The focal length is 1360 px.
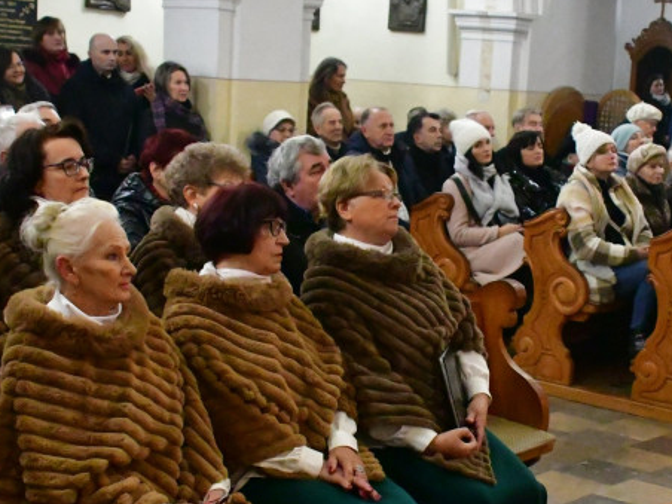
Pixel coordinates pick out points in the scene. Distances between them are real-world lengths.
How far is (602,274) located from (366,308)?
335 centimetres

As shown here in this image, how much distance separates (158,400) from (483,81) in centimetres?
943

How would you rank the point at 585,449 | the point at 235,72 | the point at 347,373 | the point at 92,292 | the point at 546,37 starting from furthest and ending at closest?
the point at 546,37 > the point at 235,72 > the point at 585,449 > the point at 347,373 > the point at 92,292

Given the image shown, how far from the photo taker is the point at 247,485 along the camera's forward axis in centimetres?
328

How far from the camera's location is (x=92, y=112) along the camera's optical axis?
886 centimetres

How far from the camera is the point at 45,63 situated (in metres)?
9.34

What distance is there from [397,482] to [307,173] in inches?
48.5

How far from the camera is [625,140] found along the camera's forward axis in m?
8.68

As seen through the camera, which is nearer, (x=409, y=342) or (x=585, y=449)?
(x=409, y=342)

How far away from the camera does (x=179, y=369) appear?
10.2 ft

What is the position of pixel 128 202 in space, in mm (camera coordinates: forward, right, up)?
(4769, -702, 164)

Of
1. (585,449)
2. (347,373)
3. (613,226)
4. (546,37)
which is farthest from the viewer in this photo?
(546,37)

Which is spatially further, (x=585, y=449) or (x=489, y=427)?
(x=585, y=449)

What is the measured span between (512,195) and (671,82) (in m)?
7.88

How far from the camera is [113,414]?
9.51 ft

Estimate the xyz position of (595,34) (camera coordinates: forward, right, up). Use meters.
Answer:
(12.66, 2.43, 2.03)

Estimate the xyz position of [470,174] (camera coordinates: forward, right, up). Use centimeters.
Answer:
(725, 72, 41)

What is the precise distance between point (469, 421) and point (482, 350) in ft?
0.87

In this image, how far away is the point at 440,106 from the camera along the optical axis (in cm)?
1312

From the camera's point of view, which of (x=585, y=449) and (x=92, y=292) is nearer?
(x=92, y=292)

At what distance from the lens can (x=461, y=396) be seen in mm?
3735

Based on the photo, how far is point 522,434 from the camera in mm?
4228

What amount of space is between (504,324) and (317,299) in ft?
5.43
